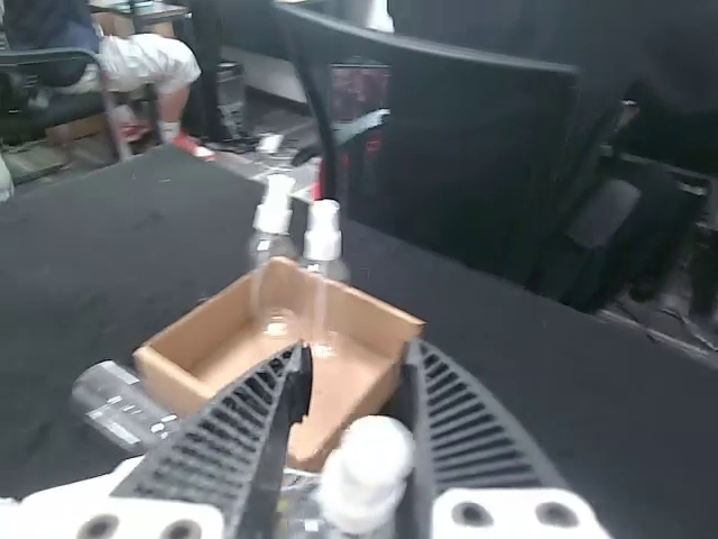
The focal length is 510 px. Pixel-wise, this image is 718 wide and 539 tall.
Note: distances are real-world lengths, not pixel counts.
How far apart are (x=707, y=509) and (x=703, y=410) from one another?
0.276ft

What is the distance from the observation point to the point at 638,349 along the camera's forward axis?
433 mm

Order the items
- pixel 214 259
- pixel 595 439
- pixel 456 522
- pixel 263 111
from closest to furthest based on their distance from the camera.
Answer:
pixel 456 522, pixel 595 439, pixel 214 259, pixel 263 111

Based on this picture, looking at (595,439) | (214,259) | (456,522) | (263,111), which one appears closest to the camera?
(456,522)

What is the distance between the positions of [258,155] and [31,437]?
1754 mm

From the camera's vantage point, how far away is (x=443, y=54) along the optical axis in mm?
546

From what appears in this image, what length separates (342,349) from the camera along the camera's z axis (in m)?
0.42

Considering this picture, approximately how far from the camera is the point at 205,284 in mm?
480

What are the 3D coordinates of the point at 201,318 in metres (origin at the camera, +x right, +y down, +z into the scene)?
(-0.117, 0.041, 0.397)

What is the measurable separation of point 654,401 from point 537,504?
386 mm

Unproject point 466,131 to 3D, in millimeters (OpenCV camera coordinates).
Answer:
(133, -154, 584)

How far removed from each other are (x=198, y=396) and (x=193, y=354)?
7.6cm

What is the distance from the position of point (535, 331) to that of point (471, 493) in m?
0.40

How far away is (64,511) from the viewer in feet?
0.23

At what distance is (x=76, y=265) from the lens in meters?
0.49

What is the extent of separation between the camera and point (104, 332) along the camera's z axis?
16.95 inches

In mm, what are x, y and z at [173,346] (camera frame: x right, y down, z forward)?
(-134, 61, 383)

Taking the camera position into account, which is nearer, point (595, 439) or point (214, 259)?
point (595, 439)

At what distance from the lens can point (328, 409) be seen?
375 millimetres

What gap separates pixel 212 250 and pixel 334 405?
0.23 metres

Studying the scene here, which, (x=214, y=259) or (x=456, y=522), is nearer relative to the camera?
(x=456, y=522)

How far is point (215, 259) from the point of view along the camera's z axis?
0.51 m

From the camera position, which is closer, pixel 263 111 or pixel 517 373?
pixel 517 373
